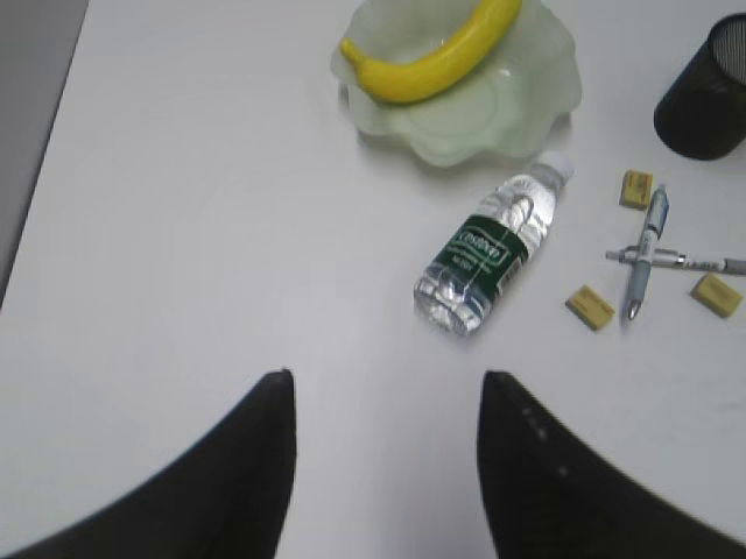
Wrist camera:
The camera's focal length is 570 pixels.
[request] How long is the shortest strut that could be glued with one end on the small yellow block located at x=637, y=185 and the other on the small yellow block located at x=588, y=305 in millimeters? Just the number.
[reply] 90
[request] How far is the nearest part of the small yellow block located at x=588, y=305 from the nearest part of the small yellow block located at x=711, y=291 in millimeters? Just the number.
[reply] 71
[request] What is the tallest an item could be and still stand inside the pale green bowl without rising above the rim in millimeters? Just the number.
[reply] 49
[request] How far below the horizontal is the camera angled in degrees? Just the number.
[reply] 69
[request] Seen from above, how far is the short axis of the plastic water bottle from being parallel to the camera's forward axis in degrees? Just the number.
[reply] 51
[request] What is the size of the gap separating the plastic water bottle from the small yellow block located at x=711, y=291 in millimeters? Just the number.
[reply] 126
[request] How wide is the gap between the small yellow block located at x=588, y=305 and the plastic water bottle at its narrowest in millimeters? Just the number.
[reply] 47
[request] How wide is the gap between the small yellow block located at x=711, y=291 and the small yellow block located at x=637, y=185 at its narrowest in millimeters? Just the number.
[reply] 74
